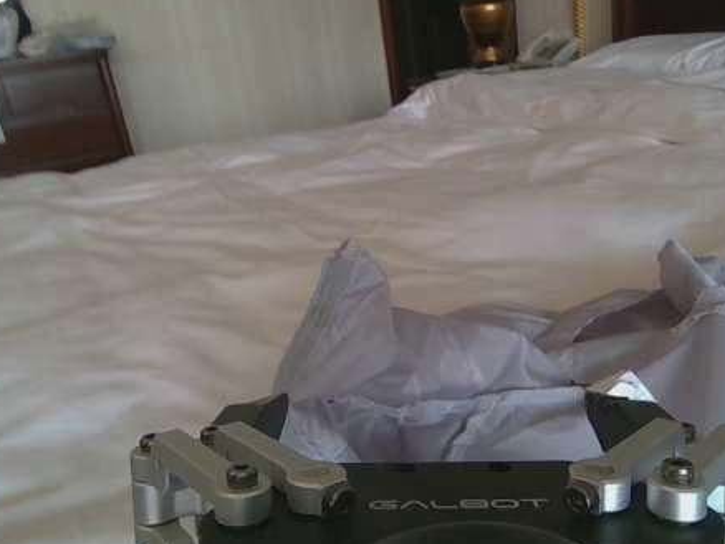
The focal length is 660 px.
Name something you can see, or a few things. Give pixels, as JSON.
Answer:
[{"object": "shirt", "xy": [417, 372]}]

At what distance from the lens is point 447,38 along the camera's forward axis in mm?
3749

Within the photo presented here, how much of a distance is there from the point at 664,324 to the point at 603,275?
0.590ft

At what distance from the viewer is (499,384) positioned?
381 millimetres

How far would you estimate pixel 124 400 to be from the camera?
1.595 ft

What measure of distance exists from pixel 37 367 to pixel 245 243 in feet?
0.98

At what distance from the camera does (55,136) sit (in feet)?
8.98

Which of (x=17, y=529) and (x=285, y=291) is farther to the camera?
(x=285, y=291)

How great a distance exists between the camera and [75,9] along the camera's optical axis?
3079mm

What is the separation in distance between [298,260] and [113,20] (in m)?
2.96

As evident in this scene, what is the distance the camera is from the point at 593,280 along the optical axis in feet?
1.96

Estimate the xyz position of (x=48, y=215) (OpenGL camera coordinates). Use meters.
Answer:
(-0.508, 0.092, -1.087)

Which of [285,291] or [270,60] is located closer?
[285,291]

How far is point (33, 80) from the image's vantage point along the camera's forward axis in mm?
2652

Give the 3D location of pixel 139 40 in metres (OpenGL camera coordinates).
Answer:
(-1.090, 1.142, -3.239)

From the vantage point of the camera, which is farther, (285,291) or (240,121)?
(240,121)

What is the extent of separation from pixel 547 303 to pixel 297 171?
2.240 feet

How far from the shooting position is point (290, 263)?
2.271 feet
